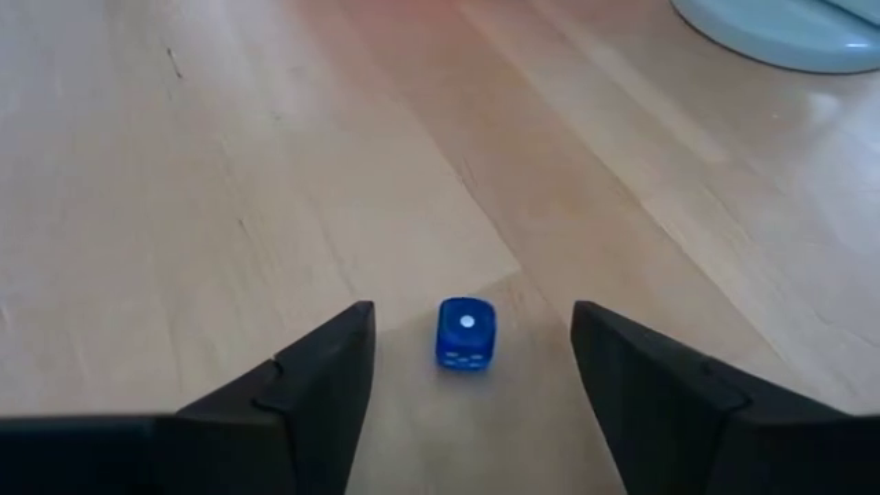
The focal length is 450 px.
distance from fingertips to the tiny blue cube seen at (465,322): 0.5 centimeters.
